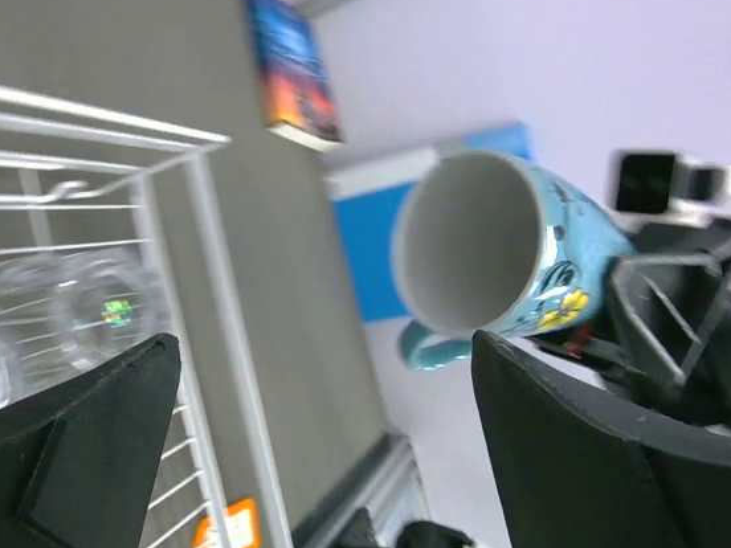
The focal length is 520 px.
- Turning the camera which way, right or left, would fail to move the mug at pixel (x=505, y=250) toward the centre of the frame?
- left
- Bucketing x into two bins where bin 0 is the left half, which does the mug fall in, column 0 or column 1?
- column 1
